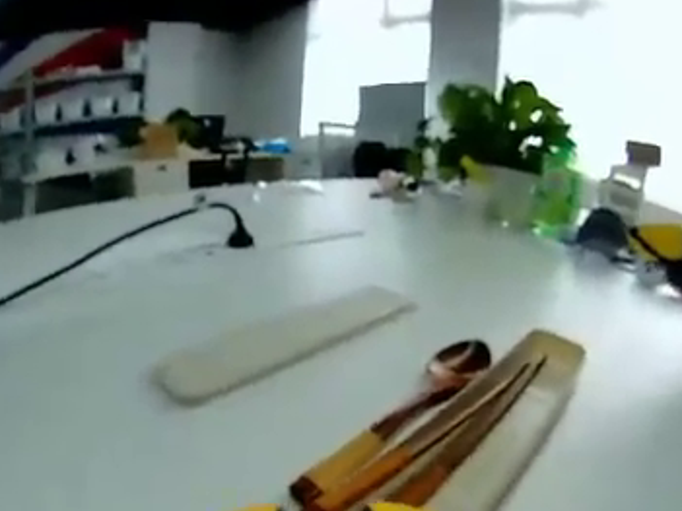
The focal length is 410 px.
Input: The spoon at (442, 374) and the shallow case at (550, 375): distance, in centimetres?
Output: It's about 9.5 centimetres.
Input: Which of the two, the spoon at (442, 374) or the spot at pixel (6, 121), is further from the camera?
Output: I think the spot at pixel (6, 121).
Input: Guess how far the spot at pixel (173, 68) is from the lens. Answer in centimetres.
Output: Close to 432.4 centimetres.
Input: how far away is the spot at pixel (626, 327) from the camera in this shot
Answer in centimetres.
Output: Looks like 38.5 centimetres.
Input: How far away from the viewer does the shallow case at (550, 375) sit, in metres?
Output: I'd estimate 0.269 metres.
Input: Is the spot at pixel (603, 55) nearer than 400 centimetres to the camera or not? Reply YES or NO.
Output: YES
